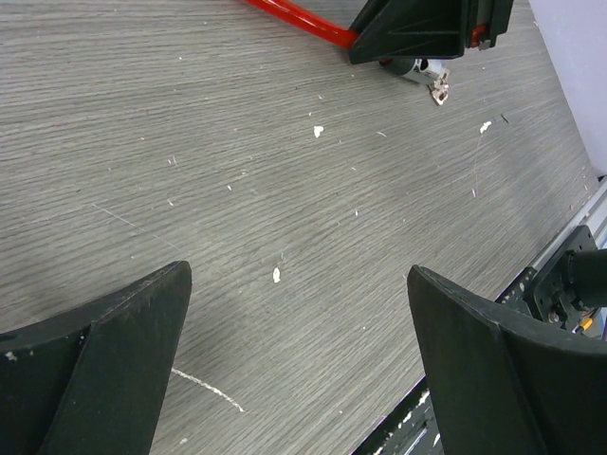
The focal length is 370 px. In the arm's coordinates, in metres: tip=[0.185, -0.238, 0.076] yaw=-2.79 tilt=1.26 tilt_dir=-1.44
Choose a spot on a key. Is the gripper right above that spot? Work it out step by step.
Key: at (432, 81)
Going straight down, the gripper lands at: (232, 290)
Offset right in the image ≈ 0.173 m
Offset up in the image ≈ 0.204 m
Image right, in the arm's axes = (cos(yaw), sin(yaw)) = (cos(-2.79), sin(-2.79)) = (-0.939, -0.344)
Image up, in the arm's axes = (-sin(yaw), cos(yaw)) = (0.344, -0.939)
Move = offset right * image right + offset up * image up = 0.173 * (-0.939, -0.344) + 0.204 * (0.344, -0.939) = (-0.092, -0.251) m
Goal = tip + move = (0.185, -0.238) + (-0.092, -0.251) = (0.093, -0.489) m
Distance to move = sqrt((-0.092)^2 + (-0.251)^2) = 0.267 m
Lined up (within 0.02 m)? 0.267 >= 0.02, so no
